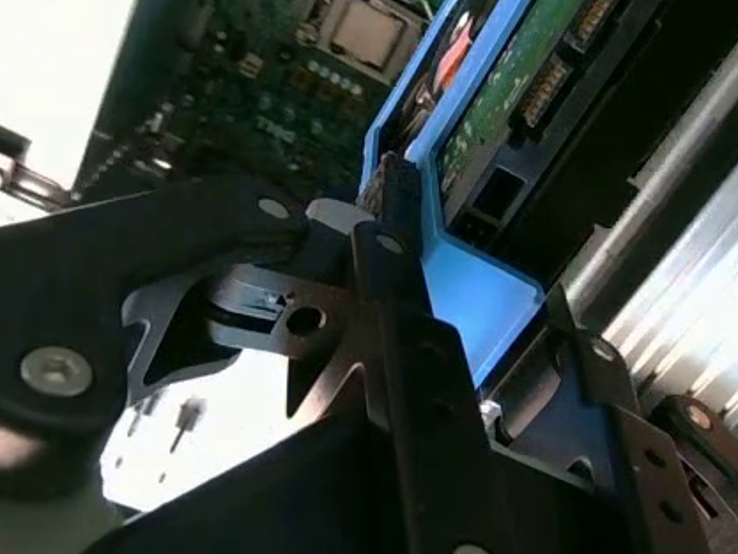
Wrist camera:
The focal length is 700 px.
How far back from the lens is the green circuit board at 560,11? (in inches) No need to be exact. Roughly 5 inches
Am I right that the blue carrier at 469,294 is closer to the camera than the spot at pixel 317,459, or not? No
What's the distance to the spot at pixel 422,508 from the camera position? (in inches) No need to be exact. Roughly 3 inches
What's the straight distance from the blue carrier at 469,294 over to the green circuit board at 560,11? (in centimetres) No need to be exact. Roughly 5 centimetres
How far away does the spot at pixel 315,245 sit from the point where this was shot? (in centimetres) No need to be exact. Roughly 11 centimetres
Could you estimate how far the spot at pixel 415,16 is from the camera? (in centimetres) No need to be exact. Roughly 42 centimetres
